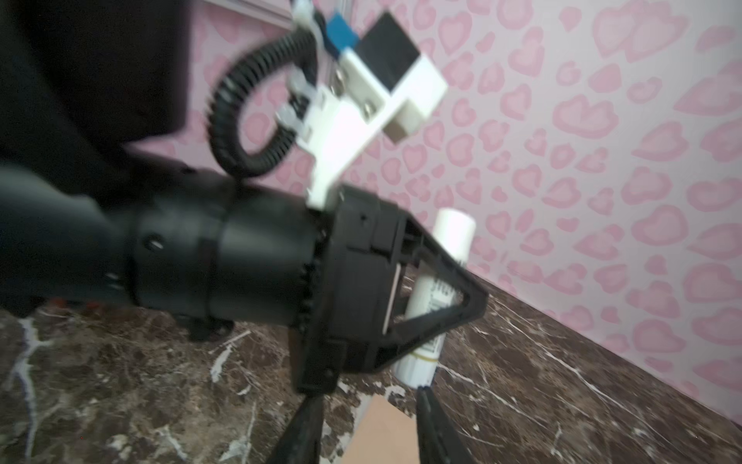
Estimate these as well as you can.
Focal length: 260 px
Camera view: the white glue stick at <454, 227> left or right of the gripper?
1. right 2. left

1. right

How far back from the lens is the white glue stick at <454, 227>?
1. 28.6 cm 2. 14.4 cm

2. 14.4 cm

